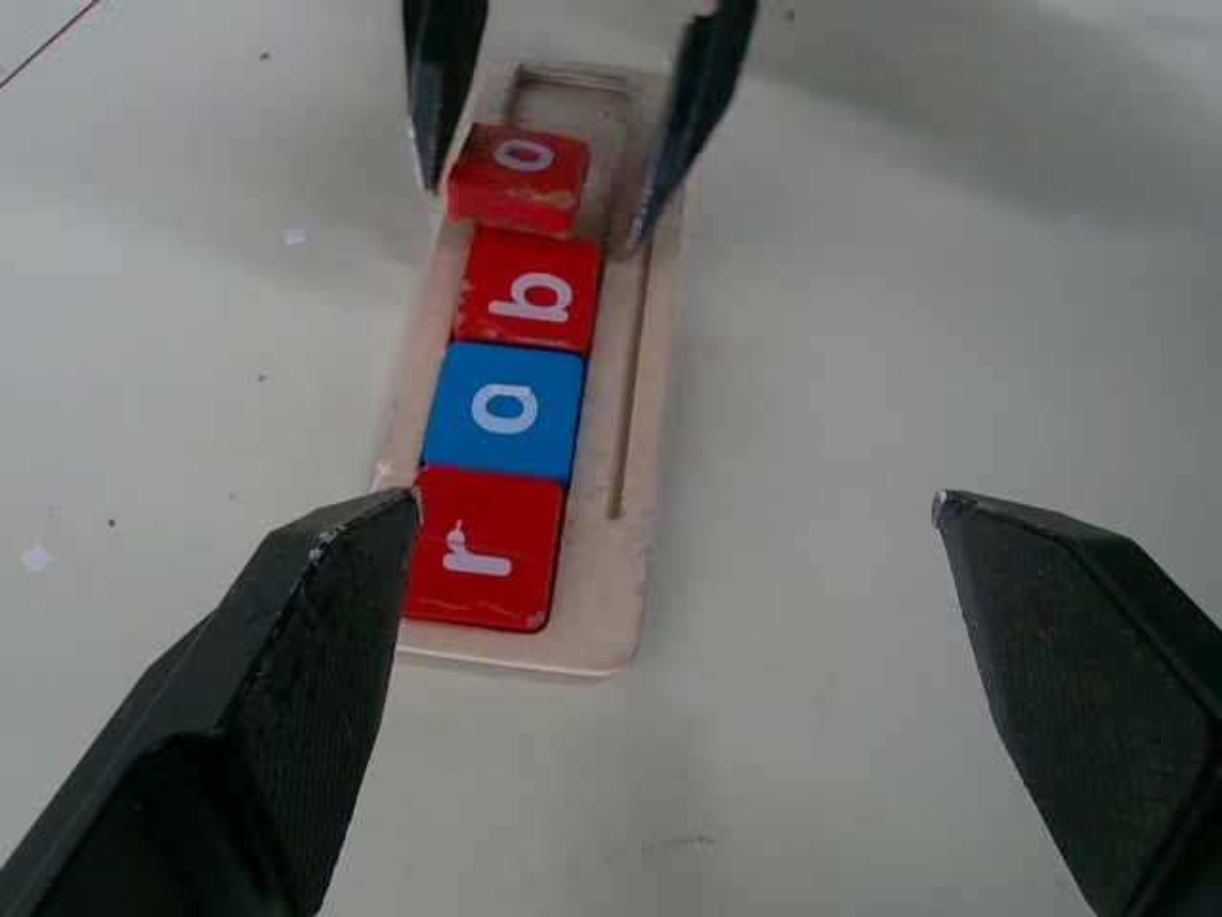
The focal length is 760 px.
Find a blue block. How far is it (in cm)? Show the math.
Pixel: (506, 402)
Endpoints: (434, 399), (578, 421)
Size in pixels = sqrt((578 - 434)^2 + (421 - 399)^2) = 146 px
True size ≈ 3.1 cm
Distance from the camera = focal length * true size / size in pixels = 760 * 3.1 / 146 = 16.1 cm
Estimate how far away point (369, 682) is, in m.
0.08
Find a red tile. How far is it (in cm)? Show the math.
Pixel: (485, 549)
Endpoints: (475, 624), (492, 474)
Size in pixels = sqrt((492 - 475)^2 + (624 - 474)^2) = 151 px
True size ≈ 3.0 cm
Distance from the camera = focal length * true size / size in pixels = 760 * 3.0 / 151 = 15.1 cm
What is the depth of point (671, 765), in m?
0.14
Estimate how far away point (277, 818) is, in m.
0.06
